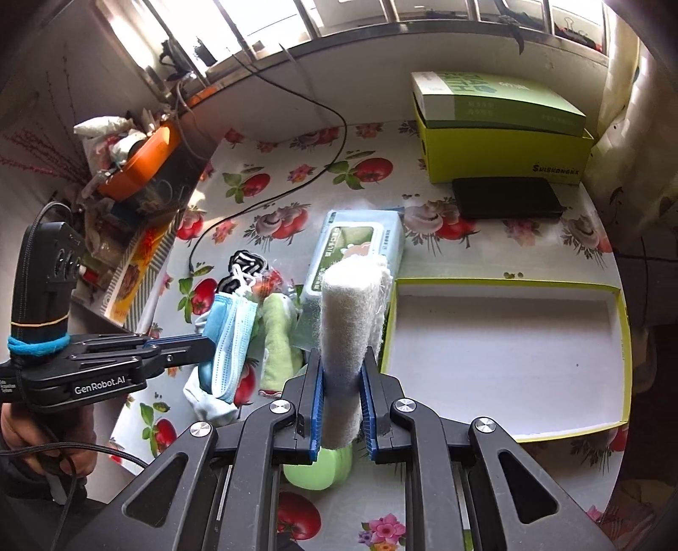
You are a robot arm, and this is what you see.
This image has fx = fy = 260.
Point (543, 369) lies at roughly 7.7 in from the camera.
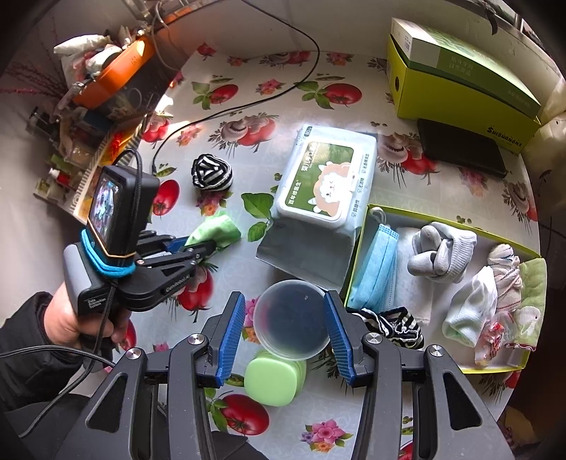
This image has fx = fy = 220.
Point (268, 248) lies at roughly 8.8 in from the camera.
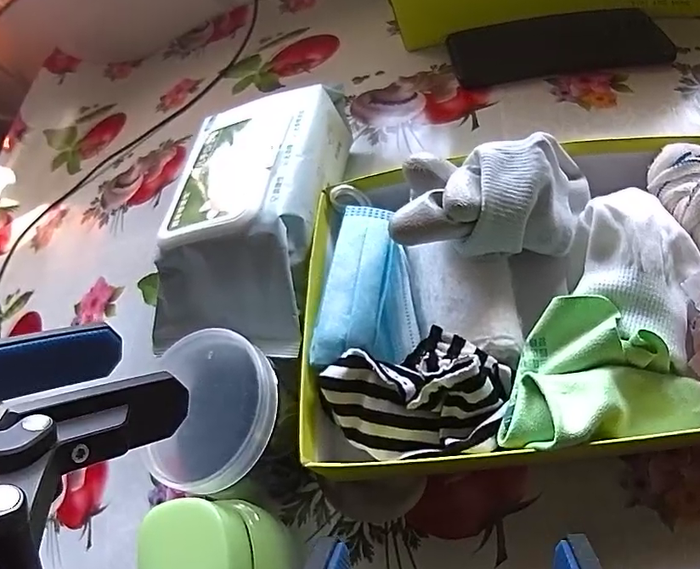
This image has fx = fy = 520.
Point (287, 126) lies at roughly 11.2 in from the camera.
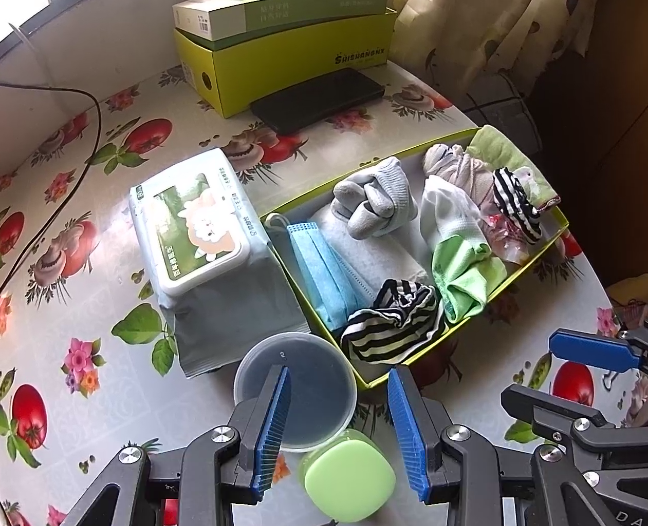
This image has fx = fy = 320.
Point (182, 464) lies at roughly 2.5 in from the camera.
